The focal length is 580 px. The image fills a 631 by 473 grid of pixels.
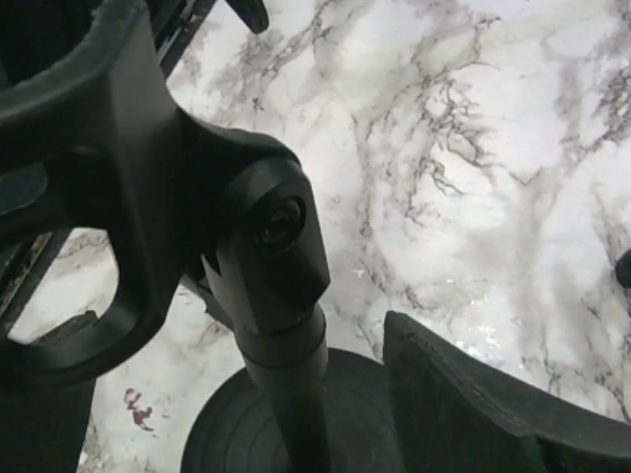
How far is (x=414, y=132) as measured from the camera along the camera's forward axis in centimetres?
36.9

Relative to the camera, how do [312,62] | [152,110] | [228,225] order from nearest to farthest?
[152,110], [228,225], [312,62]

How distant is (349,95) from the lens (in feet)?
1.292

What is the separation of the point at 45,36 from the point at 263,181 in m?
0.038

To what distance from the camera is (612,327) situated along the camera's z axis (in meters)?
0.283

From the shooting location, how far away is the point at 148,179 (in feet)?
0.223

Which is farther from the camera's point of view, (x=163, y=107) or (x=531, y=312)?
(x=531, y=312)

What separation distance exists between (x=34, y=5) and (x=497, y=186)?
30.3 cm

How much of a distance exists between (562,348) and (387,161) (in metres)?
0.143

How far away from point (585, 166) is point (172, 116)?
318mm

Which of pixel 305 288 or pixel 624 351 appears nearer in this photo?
pixel 305 288

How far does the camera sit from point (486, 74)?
39.7 centimetres

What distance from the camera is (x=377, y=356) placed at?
280 mm

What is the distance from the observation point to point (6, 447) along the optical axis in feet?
0.298

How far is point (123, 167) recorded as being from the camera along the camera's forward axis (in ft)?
0.196

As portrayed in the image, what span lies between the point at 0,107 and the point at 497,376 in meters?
0.088

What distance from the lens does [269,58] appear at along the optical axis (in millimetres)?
425

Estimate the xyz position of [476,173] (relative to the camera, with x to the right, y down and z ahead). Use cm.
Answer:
(9.2, -3.6, 34.5)

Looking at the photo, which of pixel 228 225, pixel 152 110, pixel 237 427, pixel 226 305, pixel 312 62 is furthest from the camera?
pixel 312 62

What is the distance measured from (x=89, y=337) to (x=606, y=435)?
68mm

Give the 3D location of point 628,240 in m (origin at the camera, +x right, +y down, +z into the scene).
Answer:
(0.160, 0.002, 0.312)

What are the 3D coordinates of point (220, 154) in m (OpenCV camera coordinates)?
(-0.015, -0.013, 0.090)

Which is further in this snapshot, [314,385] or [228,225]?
[314,385]
